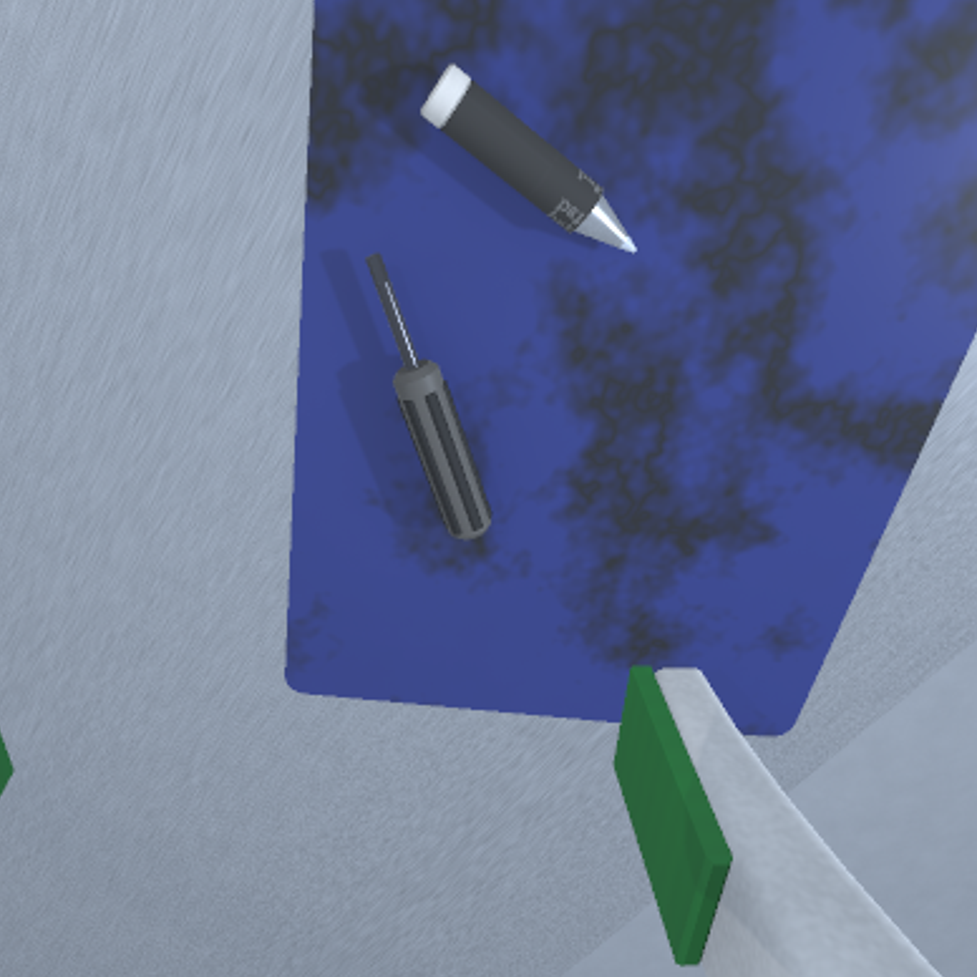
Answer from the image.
The horizontal and vertical correction to target the marker located at x=522, y=157 is 5 cm to the right and 3 cm up.
Compared with the jaws, pixel x=791, y=723 is off to the right.
The distance from the fingertips to pixel x=358, y=859 is 42 cm.
